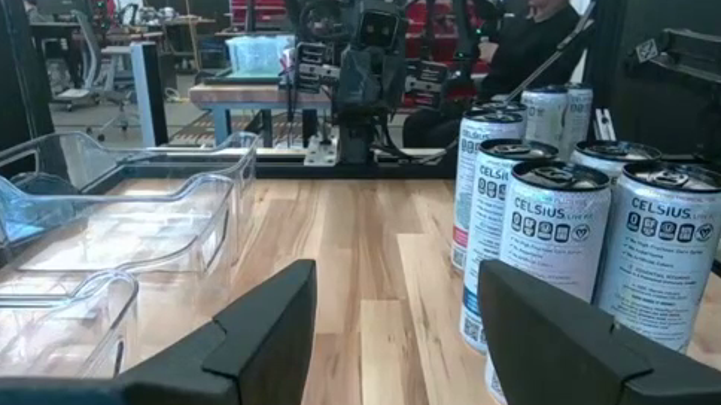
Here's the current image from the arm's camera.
the surface at x=489, y=325 distance from the surface at x=222, y=14 (centimetres): 487
the surface at x=563, y=277 distance from lens (centimetres): 27
deeper of the surface at x=647, y=291 and the surface at x=222, y=14: surface at x=222, y=14
the surface at x=456, y=274 camera distance (centimetres): 48
camera depth of the surface at x=489, y=325 (centimetres): 10
further back: the surface at x=243, y=43 or the surface at x=18, y=356: surface at x=243, y=43
d(the surface at x=563, y=277, the surface at x=243, y=43) (centimetres): 202
